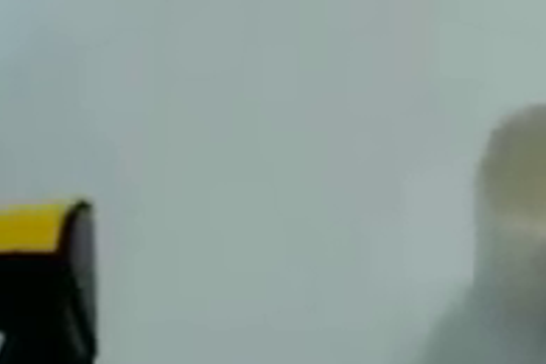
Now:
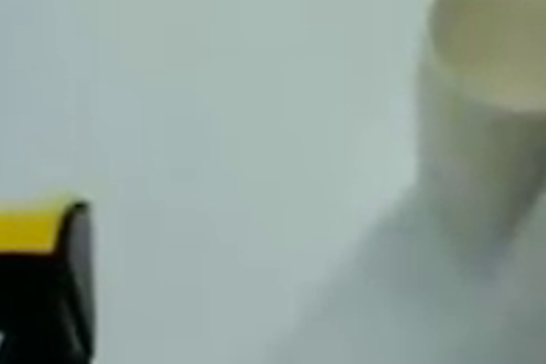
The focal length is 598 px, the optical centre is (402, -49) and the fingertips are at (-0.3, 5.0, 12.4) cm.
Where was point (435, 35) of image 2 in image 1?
[489, 165]
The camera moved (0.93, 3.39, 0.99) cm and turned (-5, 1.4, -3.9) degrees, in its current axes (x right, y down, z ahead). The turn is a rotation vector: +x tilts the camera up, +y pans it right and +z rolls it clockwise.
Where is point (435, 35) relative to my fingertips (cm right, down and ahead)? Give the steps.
Same point in image 1: (489, 165)
Lens distortion: too large to triangulate
Depth ~ 21.5 cm
Right of the camera = (x - centre x) * depth / focal length = (435 - 402) * 21.5 / 598 = 1.2 cm
Down from the camera = (y - centre y) * depth / focal length = (35 - (-49)) * 21.5 / 598 = 3.0 cm
Offset = (right, down, depth) - fingertips = (1.2, 3.0, 21.5) - (-0.3, 5.0, 12.4) = (1.5, -2.0, 9.1) cm
Would closing now pinch that exact spot? no
